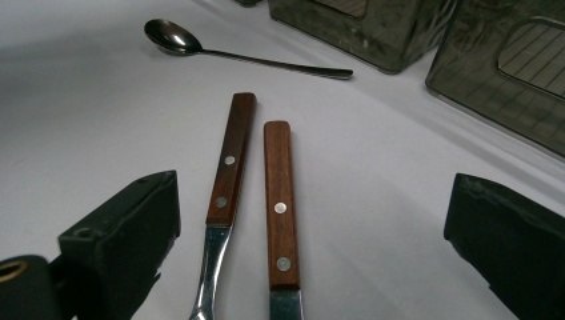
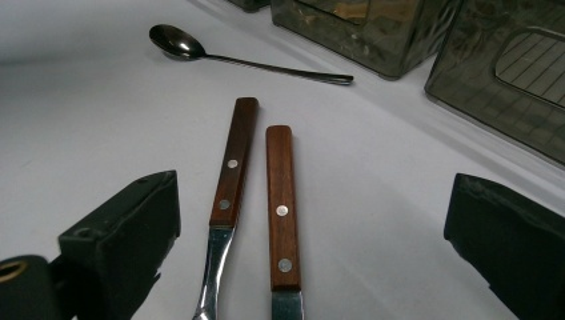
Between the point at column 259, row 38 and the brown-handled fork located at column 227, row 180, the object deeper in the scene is the point at column 259, row 38.
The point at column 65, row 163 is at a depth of 184 millimeters.
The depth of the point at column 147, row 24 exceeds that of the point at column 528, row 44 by 165 millimeters.
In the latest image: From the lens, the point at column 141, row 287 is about 65 millimeters away.
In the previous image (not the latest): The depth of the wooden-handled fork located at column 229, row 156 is 163 millimeters.
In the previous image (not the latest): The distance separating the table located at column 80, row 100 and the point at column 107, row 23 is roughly 135 millimeters.
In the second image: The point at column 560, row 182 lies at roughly 154 millimeters from the camera.
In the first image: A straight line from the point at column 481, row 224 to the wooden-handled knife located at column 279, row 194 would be 88 millimeters long.
